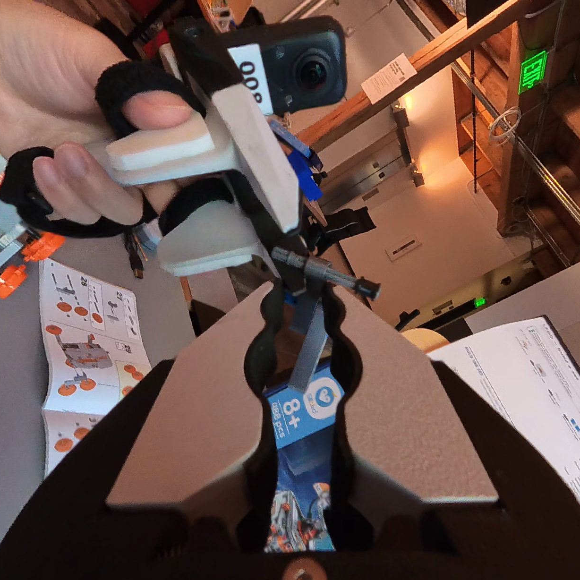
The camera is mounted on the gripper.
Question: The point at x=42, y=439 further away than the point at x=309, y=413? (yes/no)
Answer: No.

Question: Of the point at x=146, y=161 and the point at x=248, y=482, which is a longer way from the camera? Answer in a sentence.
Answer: Of the point at x=146, y=161 and the point at x=248, y=482, the one with the larger depth is the point at x=146, y=161.

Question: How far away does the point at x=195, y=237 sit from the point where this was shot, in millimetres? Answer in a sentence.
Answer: The point at x=195, y=237 appears at a camera distance of 177 mm.

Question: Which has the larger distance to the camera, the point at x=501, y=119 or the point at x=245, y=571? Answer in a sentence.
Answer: Looking at the point at x=501, y=119 and the point at x=245, y=571, the one further back is the point at x=501, y=119.

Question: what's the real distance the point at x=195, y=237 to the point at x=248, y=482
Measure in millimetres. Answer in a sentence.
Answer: The Euclidean distance from the point at x=195, y=237 to the point at x=248, y=482 measures 129 mm.

